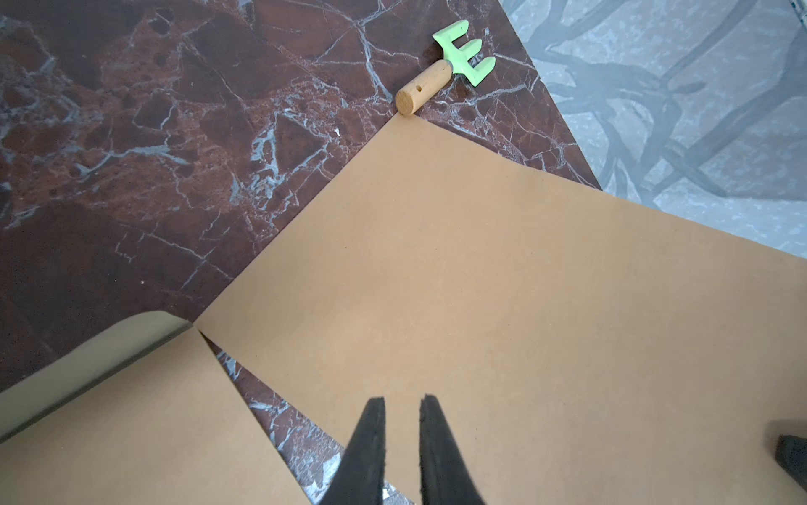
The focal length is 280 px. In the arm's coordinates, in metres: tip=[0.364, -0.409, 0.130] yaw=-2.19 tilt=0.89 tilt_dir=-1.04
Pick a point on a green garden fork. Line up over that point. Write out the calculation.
Green garden fork: at (421, 88)
Spot straight below the gripper: (332, 384)
Gap right in the image: about 0.062 m
Gap up in the image: about 0.237 m
Image right, in the arm's axes = (cos(yaw), sin(yaw)) = (cos(-2.19), sin(-2.19)) = (-0.580, -0.814)
Image up, in the arm's axes = (-sin(yaw), cos(yaw)) = (0.814, -0.580)
Move = gap right * image right + gap up * image up = 0.062 * (-0.580, -0.814) + 0.237 * (0.814, -0.580) = (0.157, -0.188) m
New position = tip + move = (0.364, -0.409) + (0.157, -0.188) = (0.521, -0.597) m
Distance to move = sqrt(0.157^2 + (-0.188)^2) = 0.245 m
Lined up to begin with (within 0.02 m)? 0.245 >= 0.02, so no
